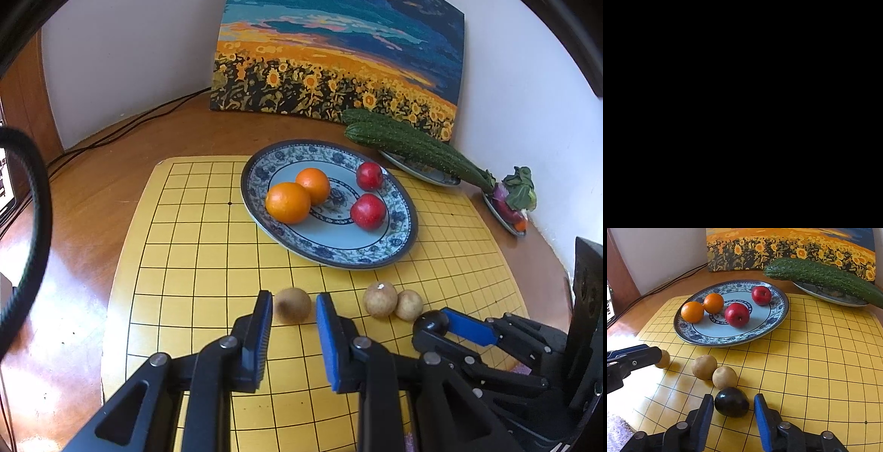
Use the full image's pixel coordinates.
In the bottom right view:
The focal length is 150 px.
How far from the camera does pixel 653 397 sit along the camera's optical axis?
5.39 inches

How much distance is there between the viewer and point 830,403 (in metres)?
0.111

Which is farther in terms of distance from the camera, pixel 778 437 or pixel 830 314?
pixel 830 314

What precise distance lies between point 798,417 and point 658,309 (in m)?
0.355

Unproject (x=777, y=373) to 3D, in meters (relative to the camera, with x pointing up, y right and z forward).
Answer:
(-0.033, 0.033, 0.143)

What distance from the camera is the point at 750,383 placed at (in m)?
0.138

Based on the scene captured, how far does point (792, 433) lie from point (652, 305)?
41.4 cm

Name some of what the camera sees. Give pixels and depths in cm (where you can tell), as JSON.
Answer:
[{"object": "dark round fruit", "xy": [731, 402], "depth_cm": 10.3}, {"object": "dish", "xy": [824, 296]}, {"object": "kiwi", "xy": [666, 359], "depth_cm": 15.5}]

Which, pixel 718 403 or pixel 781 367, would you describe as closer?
pixel 718 403

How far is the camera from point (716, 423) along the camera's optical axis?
112 mm

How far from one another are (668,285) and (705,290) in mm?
254

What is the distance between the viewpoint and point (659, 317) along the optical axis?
0.264 metres

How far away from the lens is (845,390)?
0.117 meters

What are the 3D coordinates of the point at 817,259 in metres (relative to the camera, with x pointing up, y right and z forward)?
(0.209, 0.183, 0.296)

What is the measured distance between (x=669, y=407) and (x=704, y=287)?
29.0 cm

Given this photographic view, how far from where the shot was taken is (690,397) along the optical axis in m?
0.134

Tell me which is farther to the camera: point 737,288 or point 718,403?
point 737,288

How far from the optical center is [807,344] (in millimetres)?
164
